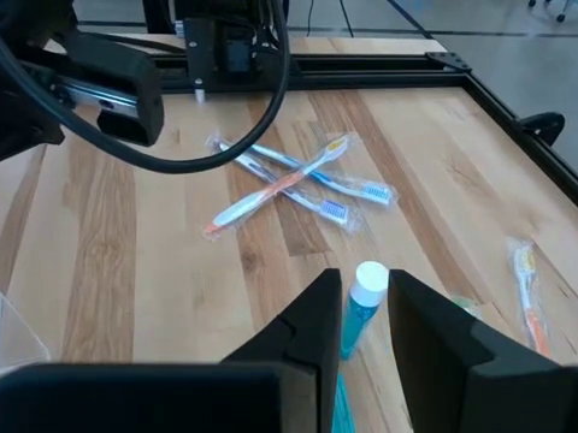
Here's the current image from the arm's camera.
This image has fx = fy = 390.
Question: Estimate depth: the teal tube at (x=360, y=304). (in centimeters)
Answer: Looking through the camera, the teal tube at (x=360, y=304) is about 24.8 centimeters away.

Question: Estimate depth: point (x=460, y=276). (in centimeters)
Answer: Looking through the camera, point (x=460, y=276) is about 35.5 centimeters away.

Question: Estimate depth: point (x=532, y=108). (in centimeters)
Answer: Looking through the camera, point (x=532, y=108) is about 237.2 centimeters away.

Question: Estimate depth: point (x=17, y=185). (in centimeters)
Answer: Looking through the camera, point (x=17, y=185) is about 39.6 centimeters away.

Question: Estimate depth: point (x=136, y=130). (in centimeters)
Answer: Looking through the camera, point (x=136, y=130) is about 21.0 centimeters away.

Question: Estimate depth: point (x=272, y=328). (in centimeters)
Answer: Looking through the camera, point (x=272, y=328) is about 7.0 centimeters away.

